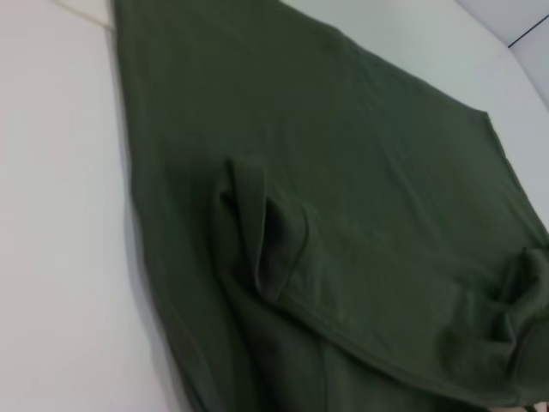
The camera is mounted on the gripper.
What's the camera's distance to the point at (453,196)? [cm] The z-distance from the camera to the point at (453,196) is 46.5 cm.
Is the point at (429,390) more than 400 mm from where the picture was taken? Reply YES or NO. NO.
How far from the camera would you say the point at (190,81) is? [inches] Looking through the camera, the point at (190,81) is about 12.3 in away.
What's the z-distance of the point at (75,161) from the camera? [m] The camera sees the point at (75,161) at a depth of 0.231 m.
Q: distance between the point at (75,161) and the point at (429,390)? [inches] Measured point to point, the point at (75,161) and the point at (429,390) are 8.8 in apart.
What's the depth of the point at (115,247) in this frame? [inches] From where the picture was taken, the point at (115,247) is about 8.7 in away.
